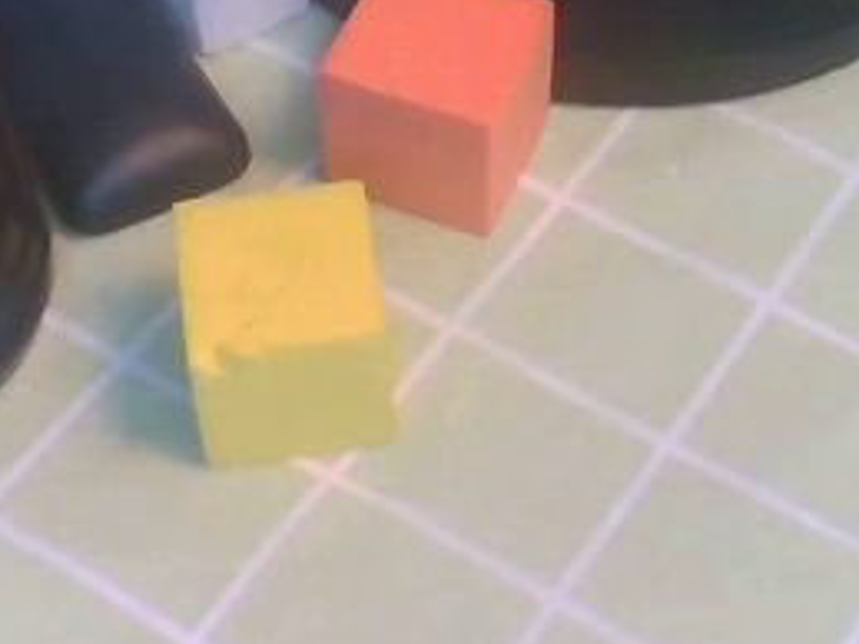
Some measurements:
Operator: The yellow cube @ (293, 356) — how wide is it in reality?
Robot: about 3.4 cm
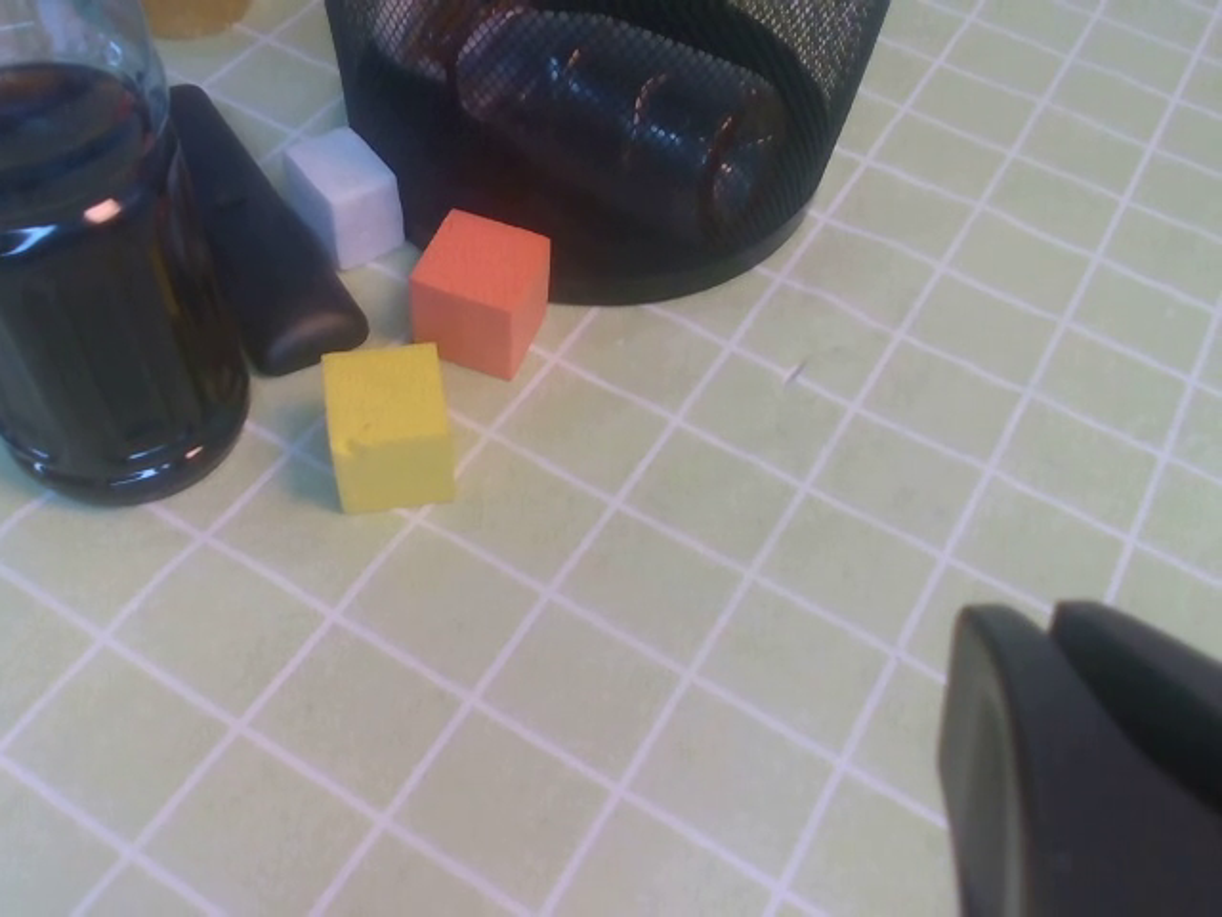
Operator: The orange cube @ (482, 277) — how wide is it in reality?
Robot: about 4.9 cm
